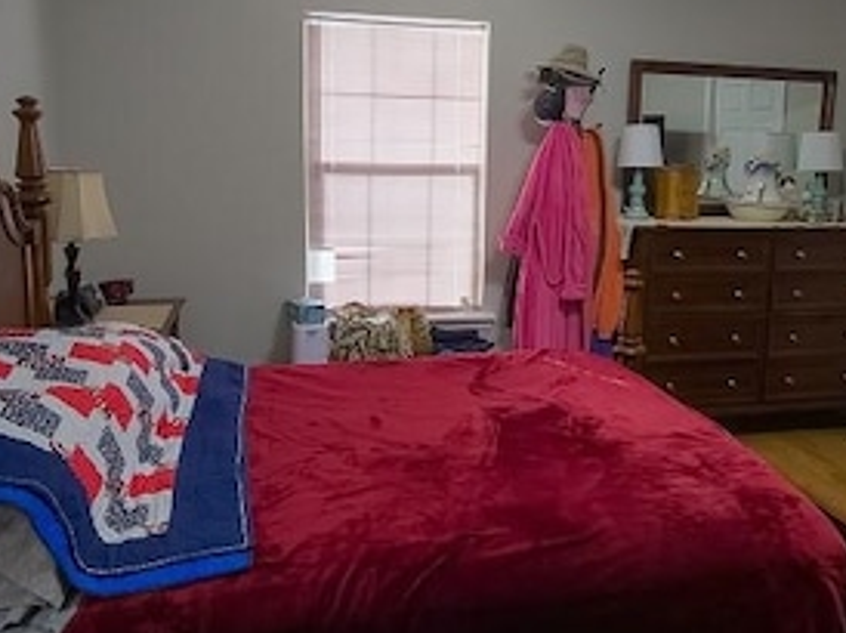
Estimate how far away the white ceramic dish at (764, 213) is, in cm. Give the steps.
Opposite edges: (728, 210), (790, 214)
Physical span ≈ 30.8 cm
Span in pixels = sqrt((790 - 728)^2 + (214 - 210)^2) = 62 px
Focal length ≈ 850 px
Distance = focal length * physical span / span in pixels = 850 * 30.8 / 62 = 422.3 cm
